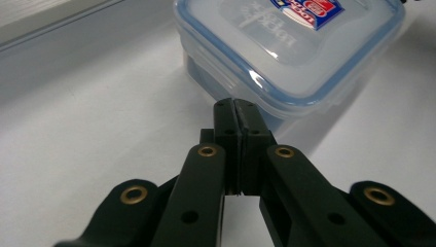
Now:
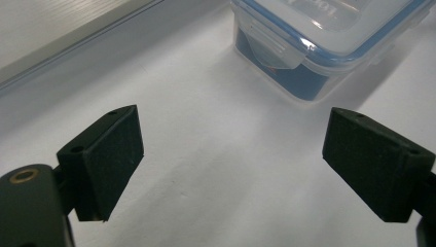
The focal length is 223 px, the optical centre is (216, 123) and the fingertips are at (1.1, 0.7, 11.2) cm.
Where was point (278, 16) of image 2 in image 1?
[228, 45]
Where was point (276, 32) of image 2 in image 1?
[225, 64]
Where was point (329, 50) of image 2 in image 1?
[286, 91]
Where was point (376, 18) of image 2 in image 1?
[338, 53]
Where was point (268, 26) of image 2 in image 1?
[217, 56]
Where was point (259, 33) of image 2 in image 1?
[207, 63]
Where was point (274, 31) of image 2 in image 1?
[223, 62]
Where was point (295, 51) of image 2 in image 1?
[247, 90]
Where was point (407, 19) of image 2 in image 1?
[370, 54]
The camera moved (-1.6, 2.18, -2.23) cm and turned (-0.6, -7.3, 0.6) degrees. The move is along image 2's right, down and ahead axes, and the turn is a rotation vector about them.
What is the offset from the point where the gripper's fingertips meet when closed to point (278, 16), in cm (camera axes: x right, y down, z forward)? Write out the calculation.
Match in image 1: (228, 45)
Lens distortion: small
Without the rotation = (228, 45) rotated by (0.6, 7.3, -0.6) degrees = (256, 41)
Shift in y = 41 - 16 = 25 px
Pixels from centre = 41 - 123 = -82 px
Depth = (focal length * move down - pixels from centre * move ahead) / shift = (223 * 2.18 - (-82) * (-2.23)) / 25 = (486.14 - 182.86) / 25 = 303.28 / 25 = 12.1 cm
Right of the camera = (x - centre x) * depth / focal length = (278 - 216) * 12.1 / 223 = 3.4 cm
Down from the camera = (y - centre y) * depth / focal length = (16 - 123) * 12.1 / 223 = -5.8 cm
From the fingertips = (right, down, depth) - fingertips = (3.4, -5.8, 12.1) - (1.1, 0.7, 11.2) = (2.3, -6.5, 0.9) cm
Is that point where the fingertips would close? no
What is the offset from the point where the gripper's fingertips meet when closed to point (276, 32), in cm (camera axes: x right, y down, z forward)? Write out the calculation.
Match in image 1: (225, 64)
Lens distortion: small
Without the rotation = (225, 64) rotated by (0.6, 7.3, -0.6) degrees = (253, 60)
Shift in y = 60 - 32 = 28 px
Pixels from centre = 60 - 123 = -63 px
Depth = (focal length * move down - pixels from centre * move ahead) / shift = (223 * 2.18 - (-63) * (-2.23)) / 28 = (486.14 - 140.49) / 28 = 345.65 / 28 = 12.3 cm
Right of the camera = (x - centre x) * depth / focal length = (276 - 216) * 12.3 / 223 = 3.3 cm
Down from the camera = (y - centre y) * depth / focal length = (32 - 123) * 12.3 / 223 = -5.0 cm
From the fingertips = (right, down, depth) - fingertips = (3.3, -5.0, 12.3) - (1.1, 0.7, 11.2) = (2.2, -5.7, 1.1) cm
Is that point where the fingertips would close? no
